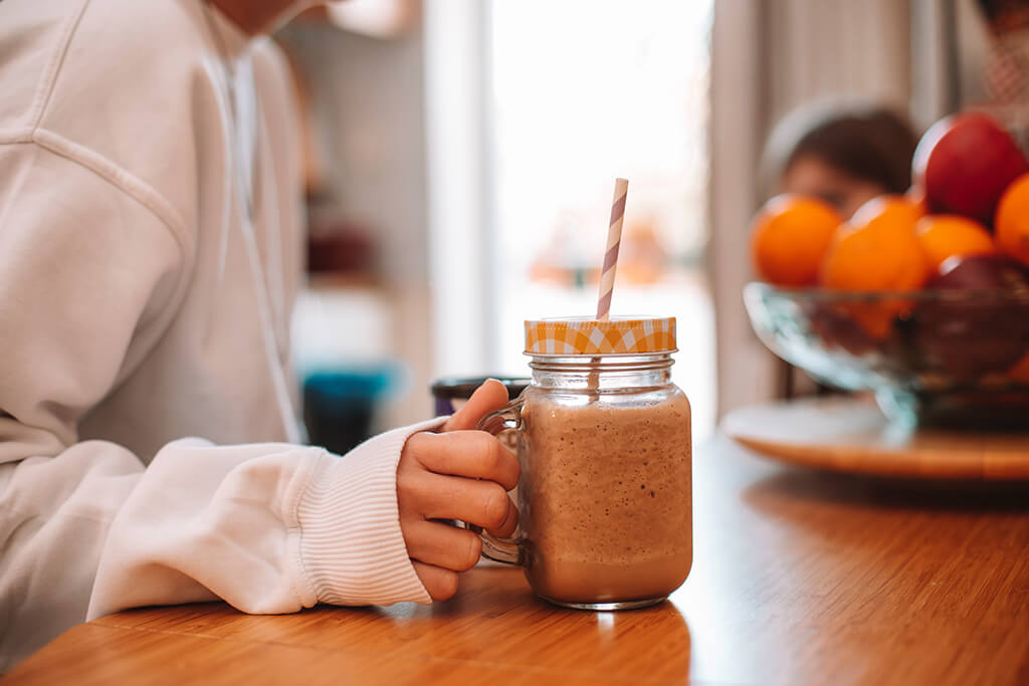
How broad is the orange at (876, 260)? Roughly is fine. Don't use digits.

Seven centimetres.

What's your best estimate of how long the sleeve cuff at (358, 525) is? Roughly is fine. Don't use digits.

Eight centimetres.

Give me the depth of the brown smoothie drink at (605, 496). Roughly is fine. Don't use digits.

Sixty-five centimetres.

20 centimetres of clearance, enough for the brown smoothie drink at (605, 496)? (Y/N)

Y.

